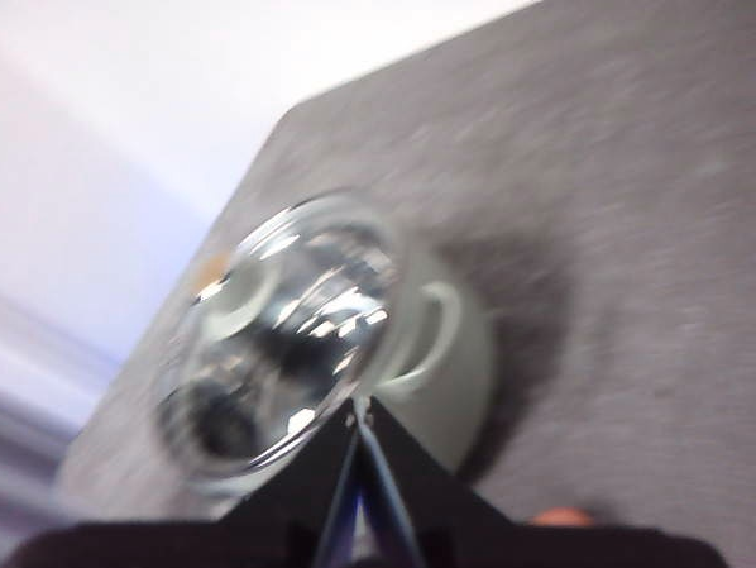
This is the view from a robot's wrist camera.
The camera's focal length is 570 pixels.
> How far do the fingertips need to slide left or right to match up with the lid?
left: 7.8 centimetres
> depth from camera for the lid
51.5 centimetres
